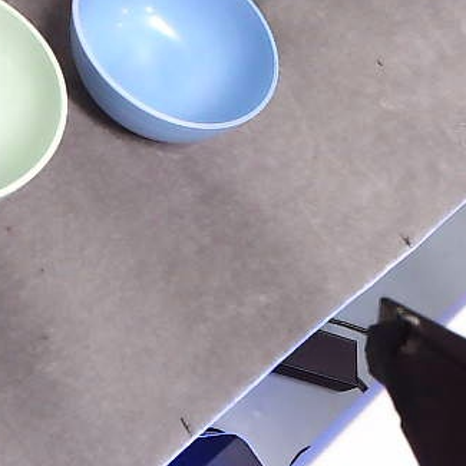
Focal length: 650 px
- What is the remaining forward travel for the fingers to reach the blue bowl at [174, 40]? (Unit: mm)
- 348 millimeters
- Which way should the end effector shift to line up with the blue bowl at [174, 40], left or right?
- right
